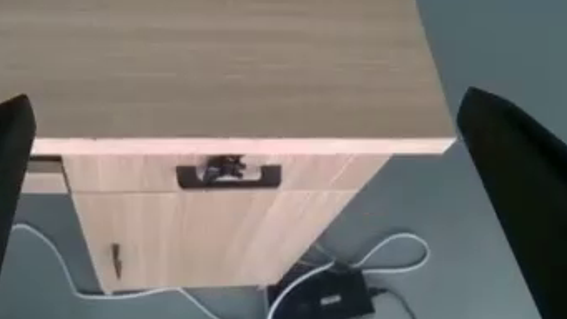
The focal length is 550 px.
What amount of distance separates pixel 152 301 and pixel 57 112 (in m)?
0.744

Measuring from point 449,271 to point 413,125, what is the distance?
88.6 cm

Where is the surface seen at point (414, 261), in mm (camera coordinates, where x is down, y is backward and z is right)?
(230, -1299, 290)

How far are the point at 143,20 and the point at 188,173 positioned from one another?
154 mm

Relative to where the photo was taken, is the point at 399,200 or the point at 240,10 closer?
the point at 240,10

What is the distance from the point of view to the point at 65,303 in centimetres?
104.2

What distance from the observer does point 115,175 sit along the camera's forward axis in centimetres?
52.7

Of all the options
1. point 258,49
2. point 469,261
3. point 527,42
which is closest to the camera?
point 258,49

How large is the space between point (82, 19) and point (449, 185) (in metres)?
1.121

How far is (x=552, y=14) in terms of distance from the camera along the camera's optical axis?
1785mm

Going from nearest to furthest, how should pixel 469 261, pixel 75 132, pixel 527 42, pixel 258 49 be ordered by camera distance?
pixel 75 132 → pixel 258 49 → pixel 469 261 → pixel 527 42

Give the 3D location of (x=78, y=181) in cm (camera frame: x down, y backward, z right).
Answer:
(2.3, -53.1, -20.7)

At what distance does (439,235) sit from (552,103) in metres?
0.583

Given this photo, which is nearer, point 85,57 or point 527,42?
point 85,57

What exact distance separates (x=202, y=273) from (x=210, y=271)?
1.6cm

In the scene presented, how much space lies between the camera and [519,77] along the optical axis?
1.649m

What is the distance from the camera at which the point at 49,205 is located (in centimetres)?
109.2

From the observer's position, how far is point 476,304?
1305 millimetres

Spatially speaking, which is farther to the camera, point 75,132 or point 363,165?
point 363,165

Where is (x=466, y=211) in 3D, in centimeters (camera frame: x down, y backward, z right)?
(12.4, -139.9, 43.3)

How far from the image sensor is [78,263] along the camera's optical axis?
107.1 cm

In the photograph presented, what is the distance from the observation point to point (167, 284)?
0.988 metres

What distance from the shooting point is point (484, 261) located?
4.452 ft
